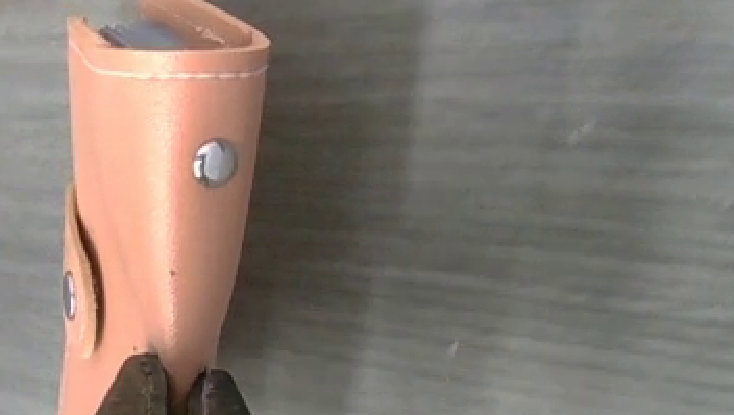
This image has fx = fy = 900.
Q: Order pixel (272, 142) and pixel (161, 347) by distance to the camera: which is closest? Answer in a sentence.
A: I'd say pixel (161, 347).
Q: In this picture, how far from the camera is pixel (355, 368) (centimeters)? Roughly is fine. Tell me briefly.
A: Roughly 19 cm from the viewpoint.
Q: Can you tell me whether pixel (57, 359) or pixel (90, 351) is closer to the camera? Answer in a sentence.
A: I'd say pixel (90, 351).
